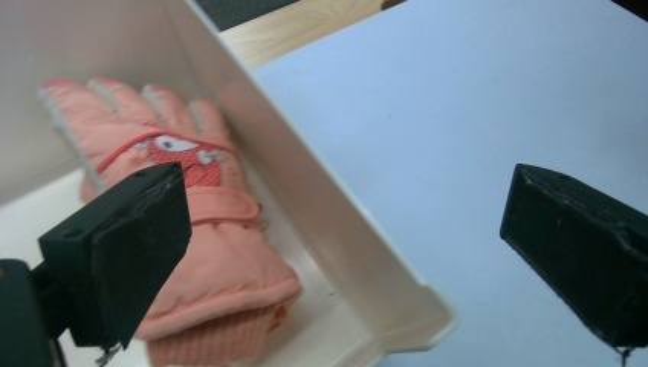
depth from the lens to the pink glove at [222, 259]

Approx. 173 millimeters

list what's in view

pink glove, cream-white bin, white tabletop, black gripper fingers

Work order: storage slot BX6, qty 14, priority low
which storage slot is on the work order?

BX6

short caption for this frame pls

Pink padded glove in a cream bin

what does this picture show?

A wrist camera view of a pink padded glove lying in a cream-white bin on a white surface, with two black gripper fingers at the edges.

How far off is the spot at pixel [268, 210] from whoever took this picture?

Approx. 277 millimeters

